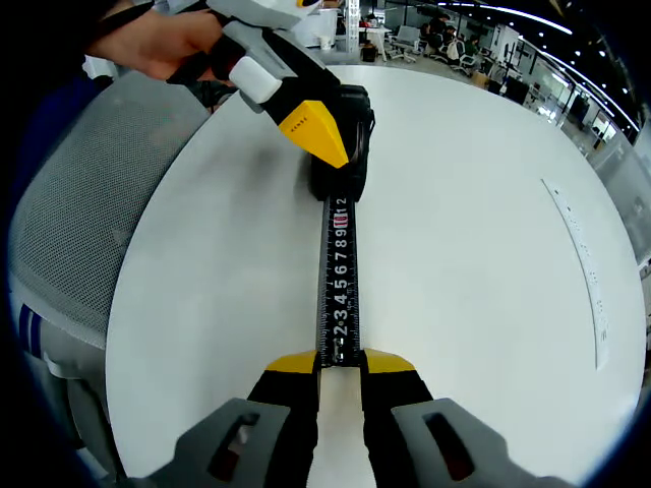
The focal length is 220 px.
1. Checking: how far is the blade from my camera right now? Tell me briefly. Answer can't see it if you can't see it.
I'd estimate 13.7 cm.
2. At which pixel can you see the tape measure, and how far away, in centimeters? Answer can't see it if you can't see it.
(355,127), 13.3 cm
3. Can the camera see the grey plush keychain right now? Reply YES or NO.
NO
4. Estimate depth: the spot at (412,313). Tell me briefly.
Maybe 13.8 cm.
